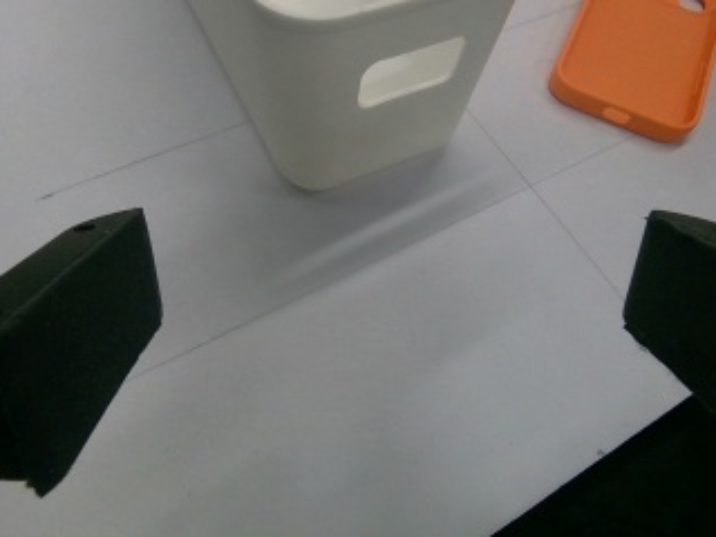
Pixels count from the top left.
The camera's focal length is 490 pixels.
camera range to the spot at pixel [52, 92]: 23.0 cm
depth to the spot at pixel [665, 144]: 24.4 cm
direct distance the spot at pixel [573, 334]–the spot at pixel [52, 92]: 26.0 cm
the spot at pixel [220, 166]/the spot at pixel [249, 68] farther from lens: The spot at pixel [220, 166]
